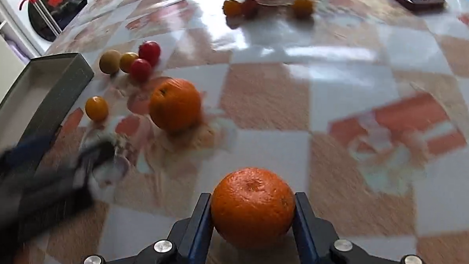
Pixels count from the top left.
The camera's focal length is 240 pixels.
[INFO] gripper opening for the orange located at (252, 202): 1.4 inches
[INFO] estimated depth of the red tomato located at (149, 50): 8.1 inches
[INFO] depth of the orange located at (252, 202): 3.9 inches
